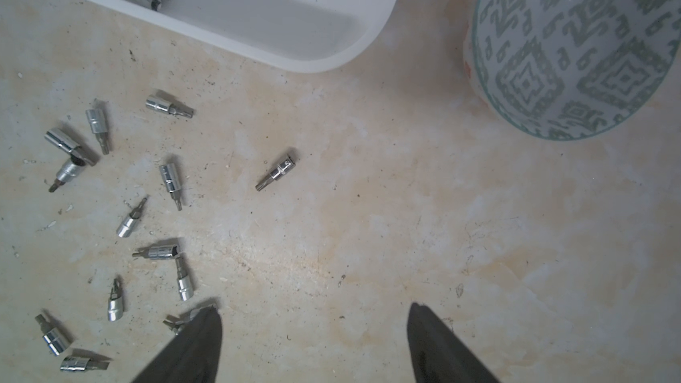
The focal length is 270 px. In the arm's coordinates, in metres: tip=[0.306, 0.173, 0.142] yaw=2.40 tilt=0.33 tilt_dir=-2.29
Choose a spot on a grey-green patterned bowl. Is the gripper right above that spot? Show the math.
Grey-green patterned bowl: at (575, 31)
Spot straight below the gripper: (318, 199)
Error right in the image ≈ 0.179 m
Error up in the image ≈ 0.120 m
Image right, in the arm's axes = (cos(yaw), sin(yaw)) = (cos(2.40), sin(2.40)) = (-0.737, 0.675)
Image up, in the arm's axes = (-sin(yaw), cos(yaw)) = (-0.675, -0.737)
Move = error right * image right + error up * image up = 0.179 * (-0.737, 0.675) + 0.120 * (-0.675, -0.737) = (-0.213, 0.032) m
Target = tip + move = (0.306, 0.173) + (-0.213, 0.032) = (0.093, 0.205) m
Length of the move = sqrt((-0.213)^2 + 0.032^2) = 0.215 m
Lined up (within 0.02 m)? 0.215 >= 0.02, so no
